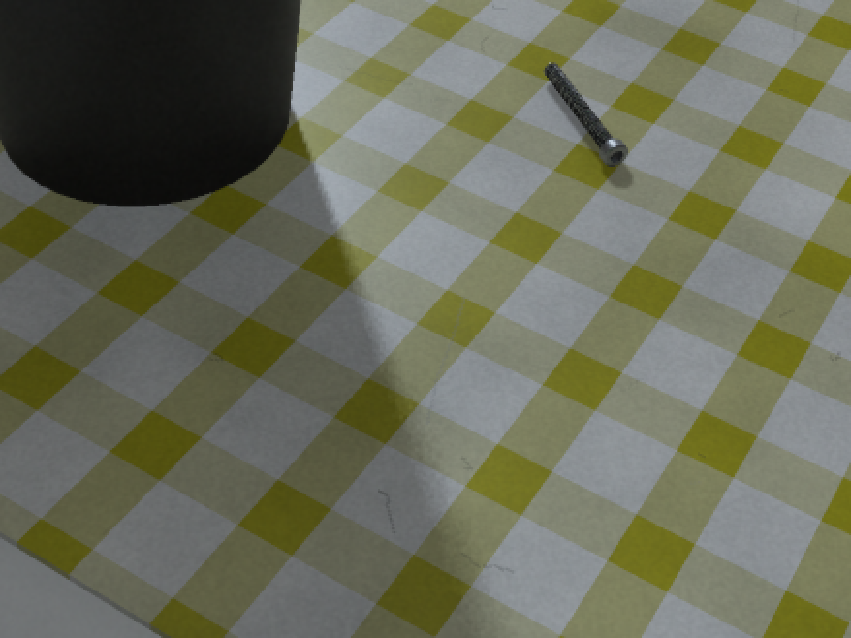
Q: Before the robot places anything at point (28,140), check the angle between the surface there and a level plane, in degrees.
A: 84 deg
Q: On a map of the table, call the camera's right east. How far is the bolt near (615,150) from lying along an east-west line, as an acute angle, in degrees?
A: 68 deg
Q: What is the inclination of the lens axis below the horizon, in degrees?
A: 46 deg
